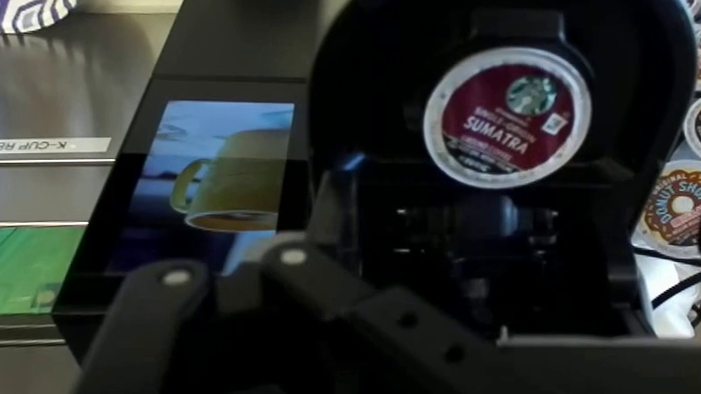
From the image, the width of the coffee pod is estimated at 5.1 centimetres.
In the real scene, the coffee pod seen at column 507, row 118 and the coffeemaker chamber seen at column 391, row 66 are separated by 3.8 centimetres, point to point.
